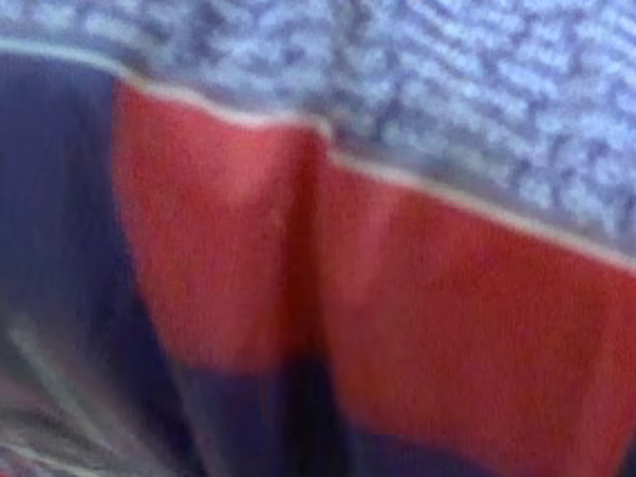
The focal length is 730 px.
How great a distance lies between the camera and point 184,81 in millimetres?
145

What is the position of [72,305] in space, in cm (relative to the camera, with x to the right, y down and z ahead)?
(-4.3, 1.2, 13.4)

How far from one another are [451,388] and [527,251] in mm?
34

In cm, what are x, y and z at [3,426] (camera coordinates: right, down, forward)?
(-5.7, 3.4, 13.8)

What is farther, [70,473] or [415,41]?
[415,41]

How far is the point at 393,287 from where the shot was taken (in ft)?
0.461

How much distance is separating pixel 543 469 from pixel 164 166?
0.093 metres

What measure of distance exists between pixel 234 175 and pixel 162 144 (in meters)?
0.014

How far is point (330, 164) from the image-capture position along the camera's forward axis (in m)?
0.145

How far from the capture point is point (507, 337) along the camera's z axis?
5.61 inches

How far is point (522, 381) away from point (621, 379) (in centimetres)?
2.2

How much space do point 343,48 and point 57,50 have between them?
56 millimetres

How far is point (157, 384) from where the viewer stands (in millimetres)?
131

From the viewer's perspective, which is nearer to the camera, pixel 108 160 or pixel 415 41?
pixel 108 160

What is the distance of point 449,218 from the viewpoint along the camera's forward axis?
148 millimetres

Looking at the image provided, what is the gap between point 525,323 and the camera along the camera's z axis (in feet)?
0.473

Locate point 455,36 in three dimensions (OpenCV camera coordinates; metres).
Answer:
(0.031, -0.045, 0.162)

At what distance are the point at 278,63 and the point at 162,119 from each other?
0.087ft

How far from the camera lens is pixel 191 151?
5.50 inches

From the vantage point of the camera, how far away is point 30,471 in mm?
141
